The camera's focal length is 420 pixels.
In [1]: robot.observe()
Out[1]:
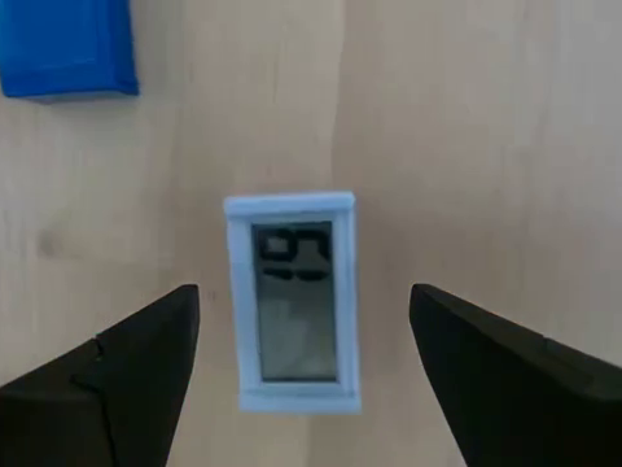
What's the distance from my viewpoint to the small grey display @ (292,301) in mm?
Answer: 122
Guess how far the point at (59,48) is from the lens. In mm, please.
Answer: 108
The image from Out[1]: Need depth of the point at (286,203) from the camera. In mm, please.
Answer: 118
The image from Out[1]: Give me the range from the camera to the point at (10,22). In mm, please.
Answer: 107
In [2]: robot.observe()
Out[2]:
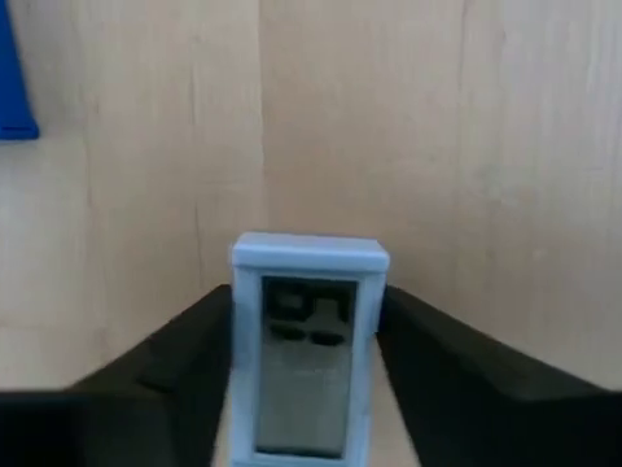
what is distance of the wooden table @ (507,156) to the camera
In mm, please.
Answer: 101
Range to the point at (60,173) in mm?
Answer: 103
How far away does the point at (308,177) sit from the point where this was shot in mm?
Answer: 103
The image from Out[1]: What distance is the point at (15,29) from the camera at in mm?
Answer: 107
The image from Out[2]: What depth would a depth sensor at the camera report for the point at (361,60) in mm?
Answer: 97
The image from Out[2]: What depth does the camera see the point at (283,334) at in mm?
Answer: 96
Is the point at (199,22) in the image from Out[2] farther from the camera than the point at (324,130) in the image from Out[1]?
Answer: no
